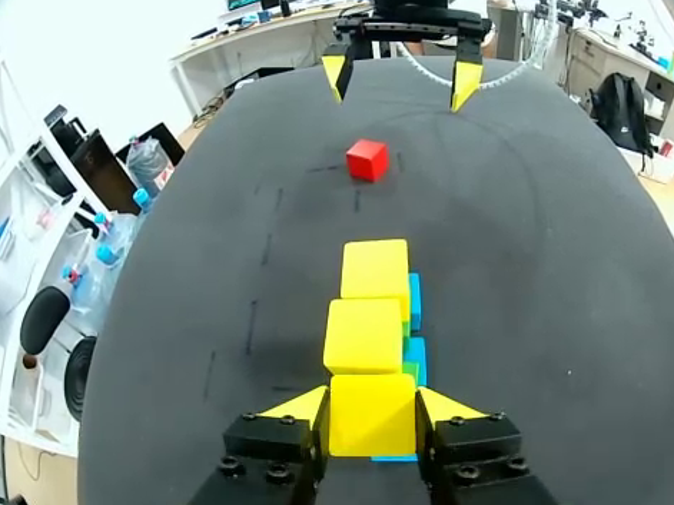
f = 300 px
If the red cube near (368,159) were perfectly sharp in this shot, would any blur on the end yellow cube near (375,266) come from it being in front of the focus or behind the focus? in front of the focus
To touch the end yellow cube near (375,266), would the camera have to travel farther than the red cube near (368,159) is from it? no
